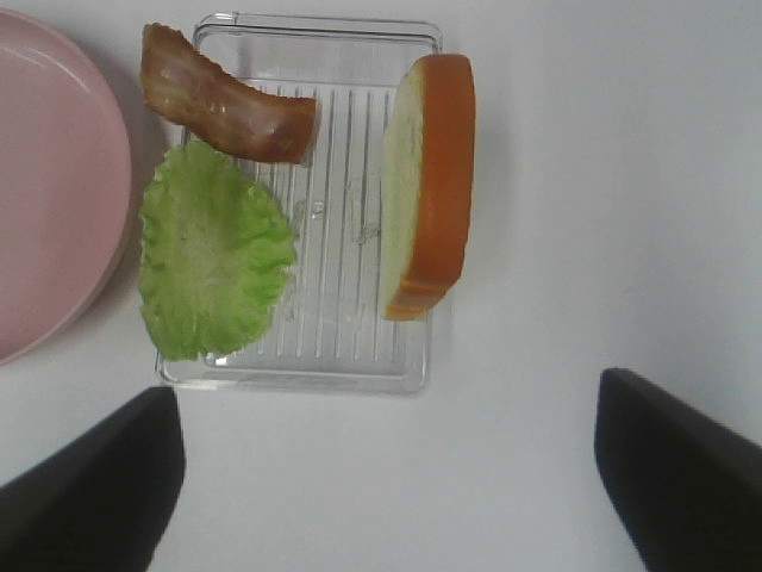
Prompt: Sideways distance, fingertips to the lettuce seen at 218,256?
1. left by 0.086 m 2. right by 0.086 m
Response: 1

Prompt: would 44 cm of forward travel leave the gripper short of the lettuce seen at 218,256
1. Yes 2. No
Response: 2

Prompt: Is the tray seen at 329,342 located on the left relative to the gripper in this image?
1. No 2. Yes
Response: 2

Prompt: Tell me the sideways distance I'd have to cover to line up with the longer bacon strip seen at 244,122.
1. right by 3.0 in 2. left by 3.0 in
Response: 2

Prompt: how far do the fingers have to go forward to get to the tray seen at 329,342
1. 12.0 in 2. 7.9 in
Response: 2

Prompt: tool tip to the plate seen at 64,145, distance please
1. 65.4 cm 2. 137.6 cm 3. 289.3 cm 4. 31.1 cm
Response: 4

